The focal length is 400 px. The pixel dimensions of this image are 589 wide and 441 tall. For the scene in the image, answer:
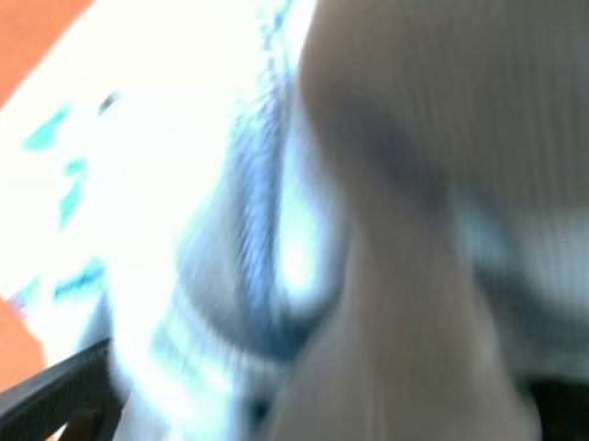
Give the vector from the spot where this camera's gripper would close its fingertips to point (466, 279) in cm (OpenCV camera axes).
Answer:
(3.6, -1.9, -0.1)

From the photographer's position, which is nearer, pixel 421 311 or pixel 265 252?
pixel 421 311

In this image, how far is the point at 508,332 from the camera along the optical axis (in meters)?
0.09

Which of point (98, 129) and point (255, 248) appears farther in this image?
point (98, 129)

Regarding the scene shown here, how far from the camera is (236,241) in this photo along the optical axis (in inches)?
4.77

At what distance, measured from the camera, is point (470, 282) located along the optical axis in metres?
0.09

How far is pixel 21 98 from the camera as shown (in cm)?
15.6

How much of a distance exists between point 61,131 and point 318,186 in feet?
0.33

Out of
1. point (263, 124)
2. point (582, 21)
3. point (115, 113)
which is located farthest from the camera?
point (115, 113)

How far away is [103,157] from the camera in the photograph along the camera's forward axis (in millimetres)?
143

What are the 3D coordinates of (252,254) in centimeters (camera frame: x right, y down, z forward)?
(-1.2, 1.0, 11.9)

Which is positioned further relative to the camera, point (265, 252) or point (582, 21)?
point (265, 252)

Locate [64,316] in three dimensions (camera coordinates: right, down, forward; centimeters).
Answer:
(-9.1, 3.8, 16.4)

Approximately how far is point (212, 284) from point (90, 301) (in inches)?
2.42

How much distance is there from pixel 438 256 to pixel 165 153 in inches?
3.55

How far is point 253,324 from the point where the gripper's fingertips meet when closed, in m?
0.03

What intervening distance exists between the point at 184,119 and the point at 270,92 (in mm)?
31

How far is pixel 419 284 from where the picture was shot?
95 millimetres

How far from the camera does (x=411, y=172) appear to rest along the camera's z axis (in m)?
0.10

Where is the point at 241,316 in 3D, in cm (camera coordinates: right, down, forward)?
(-1.6, 2.9, 12.3)

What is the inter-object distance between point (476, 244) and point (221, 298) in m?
0.08

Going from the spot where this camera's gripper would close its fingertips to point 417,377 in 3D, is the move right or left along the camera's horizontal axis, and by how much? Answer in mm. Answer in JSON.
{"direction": "right", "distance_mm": 23}

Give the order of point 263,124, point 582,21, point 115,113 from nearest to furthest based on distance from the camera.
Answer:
point 582,21, point 263,124, point 115,113

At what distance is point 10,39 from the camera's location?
0.15 metres

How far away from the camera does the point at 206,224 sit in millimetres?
126

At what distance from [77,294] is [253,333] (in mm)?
80
